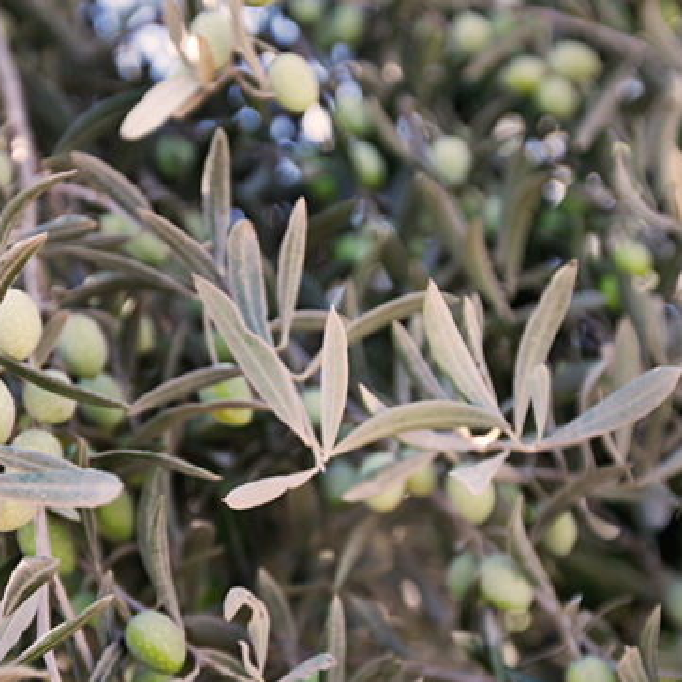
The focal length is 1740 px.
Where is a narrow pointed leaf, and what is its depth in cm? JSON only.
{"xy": [540, 338], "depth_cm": 46.8}
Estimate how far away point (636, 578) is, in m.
0.616
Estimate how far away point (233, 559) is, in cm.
58.1
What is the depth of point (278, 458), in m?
0.586
